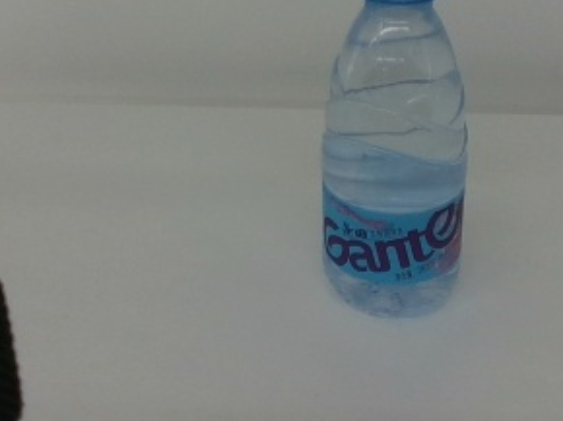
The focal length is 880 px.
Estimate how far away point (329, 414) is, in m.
0.349
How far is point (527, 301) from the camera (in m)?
0.412
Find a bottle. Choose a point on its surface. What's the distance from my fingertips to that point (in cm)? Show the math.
Where the fingertips would meet: at (349, 353), depth: about 11.9 cm
Bottle: at (397, 130), depth: about 34.8 cm
Forward = object depth - fingertip depth = 34.8 - 11.9 = 22.9 cm
Right of the fingertips: about 3.3 cm
Down from the fingertips: about -2.6 cm
Total distance = sqrt(forward^2 + right^2 + down^2) = sqrt(22.9^2 + 3.3^2 + (-2.6)^2) = 23.3 cm
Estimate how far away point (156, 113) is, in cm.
60.4
